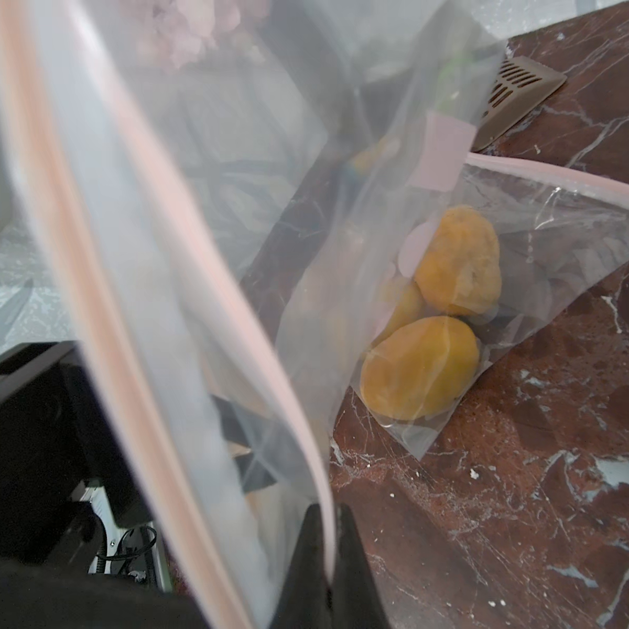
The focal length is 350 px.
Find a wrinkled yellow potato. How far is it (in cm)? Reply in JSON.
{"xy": [419, 368], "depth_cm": 23.9}
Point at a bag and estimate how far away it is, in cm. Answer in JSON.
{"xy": [531, 202], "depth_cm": 28.7}
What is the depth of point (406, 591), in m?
0.235
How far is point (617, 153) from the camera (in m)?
0.271
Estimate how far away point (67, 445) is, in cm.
11.7
